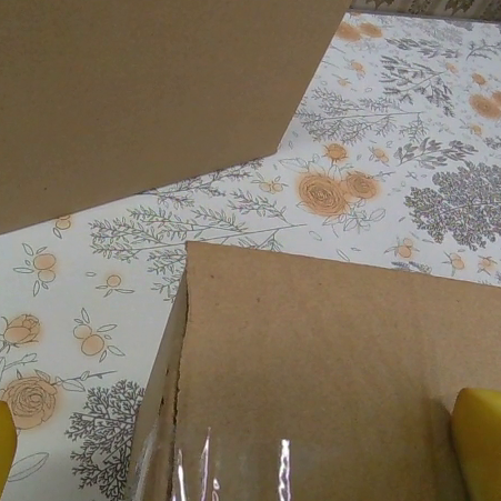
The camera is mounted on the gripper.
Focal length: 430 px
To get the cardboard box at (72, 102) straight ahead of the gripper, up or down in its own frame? The gripper should go up.
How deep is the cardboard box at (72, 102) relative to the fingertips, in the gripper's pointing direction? 15.1 centimeters ahead.
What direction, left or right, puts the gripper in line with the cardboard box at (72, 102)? Left for the cardboard box at (72, 102).
